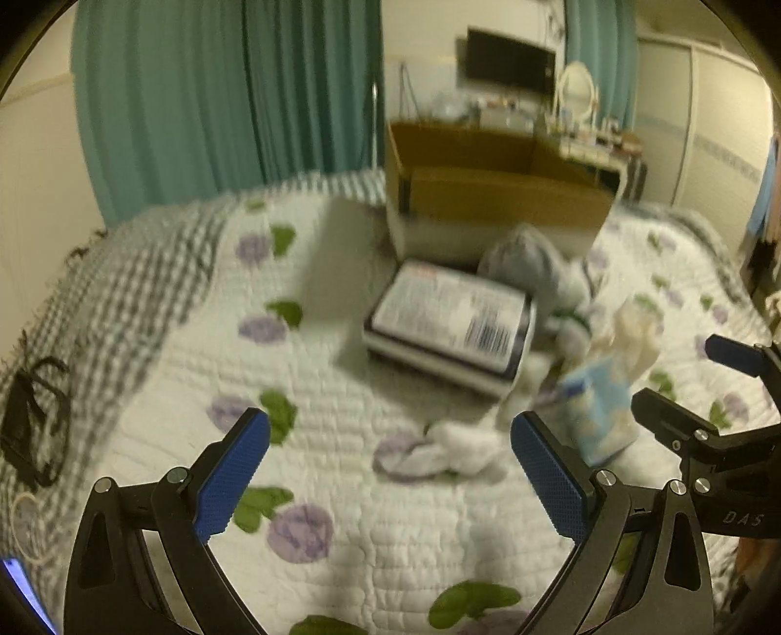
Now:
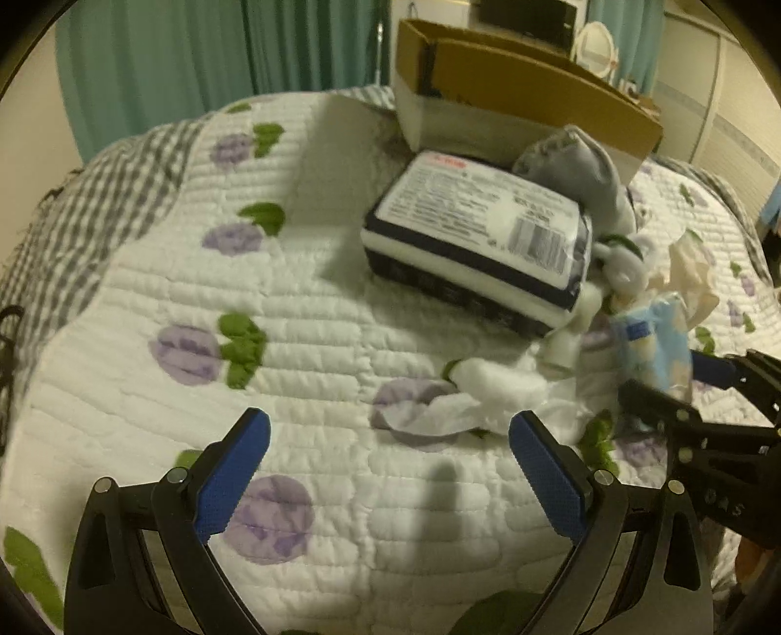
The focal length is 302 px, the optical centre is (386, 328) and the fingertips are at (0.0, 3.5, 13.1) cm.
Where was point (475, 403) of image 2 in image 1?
[444, 450]
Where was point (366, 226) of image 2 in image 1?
[366, 328]
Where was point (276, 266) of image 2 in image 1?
[299, 355]
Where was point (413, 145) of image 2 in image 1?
[399, 254]
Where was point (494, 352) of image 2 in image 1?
[460, 414]
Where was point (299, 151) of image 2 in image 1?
[310, 252]
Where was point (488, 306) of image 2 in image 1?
[453, 383]
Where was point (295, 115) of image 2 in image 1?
[304, 216]
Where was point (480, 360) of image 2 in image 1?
[448, 421]
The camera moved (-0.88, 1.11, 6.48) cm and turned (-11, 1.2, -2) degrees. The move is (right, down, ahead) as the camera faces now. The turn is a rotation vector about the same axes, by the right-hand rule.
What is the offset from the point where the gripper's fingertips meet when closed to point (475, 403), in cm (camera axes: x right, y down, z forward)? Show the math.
Same point in image 1: (444, 450)
Lens distortion: small
With the camera's turn undone = (444, 450) rotated by (11, -1.2, 2) degrees = (431, 388)
Disparity in x = 431 - 475 = -44 px
Pixels from centre = 431 - 386 = 45 px
Depth = (focal length · move right - pixels from centre · move ahead) / disparity = (302 · (-0.88) - 45 · 6.48) / (-44) = (-265.76 - 291.6) / (-44) = -557.36 / (-44) = 12.7 cm
Right of the camera ≈ 3.9 cm
Down from the camera ≈ 3.3 cm
Offset = (right, down, depth) - fingertips = (3.9, 3.3, 12.7) - (0.0, 3.5, 13.1) = (3.9, -0.2, -0.4) cm
If I closed now, would that point be between the fingertips? maybe
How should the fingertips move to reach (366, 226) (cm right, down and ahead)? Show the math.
Same point in image 1: (366, 328)
Lens distortion: too large to triangulate
Estimated depth ≈ 14.4 cm
Right of the camera ≈ -1.0 cm
Down from the camera ≈ -5.1 cm
Offset = (right, down, depth) - fingertips = (-1.0, -5.1, 14.4) - (0.0, 3.5, 13.1) = (-1.0, -8.6, 1.3) cm
If I closed now, would that point be between the fingertips? no
